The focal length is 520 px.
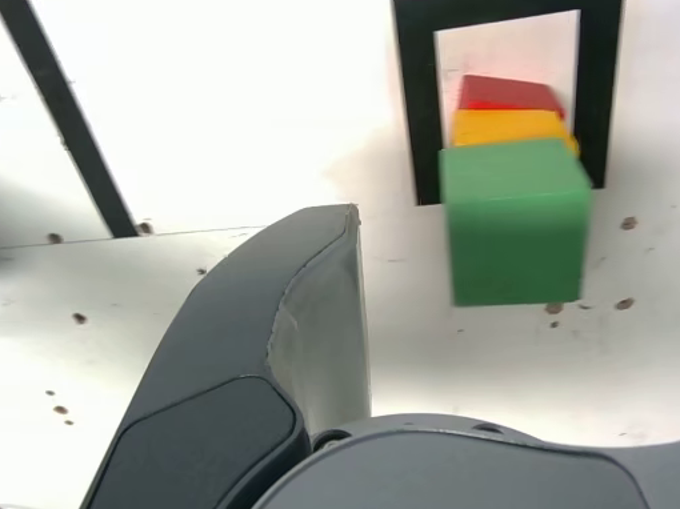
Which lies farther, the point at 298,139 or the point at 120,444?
the point at 298,139

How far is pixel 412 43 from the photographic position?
0.780 ft

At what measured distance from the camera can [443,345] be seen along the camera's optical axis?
0.337 meters

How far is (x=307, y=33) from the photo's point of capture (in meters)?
0.242

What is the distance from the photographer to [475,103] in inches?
8.41

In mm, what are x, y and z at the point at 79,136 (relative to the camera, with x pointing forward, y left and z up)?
(289, 144, 65)

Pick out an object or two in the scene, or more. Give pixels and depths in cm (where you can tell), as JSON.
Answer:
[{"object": "yellow cube", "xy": [504, 128], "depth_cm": 19.3}, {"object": "green cube", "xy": [512, 217]}]

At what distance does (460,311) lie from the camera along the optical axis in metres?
0.320

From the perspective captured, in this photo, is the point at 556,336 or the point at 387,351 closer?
the point at 556,336

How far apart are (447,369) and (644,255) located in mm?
141

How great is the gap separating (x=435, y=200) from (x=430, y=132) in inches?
1.50

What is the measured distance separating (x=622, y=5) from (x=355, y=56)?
0.117m

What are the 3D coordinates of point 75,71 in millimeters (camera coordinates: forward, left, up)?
(268, 135, 94)

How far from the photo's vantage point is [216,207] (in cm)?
30.2

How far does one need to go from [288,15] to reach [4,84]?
160mm

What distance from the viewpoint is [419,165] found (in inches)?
10.66

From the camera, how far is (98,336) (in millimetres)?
378

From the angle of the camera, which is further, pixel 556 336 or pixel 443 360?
pixel 443 360
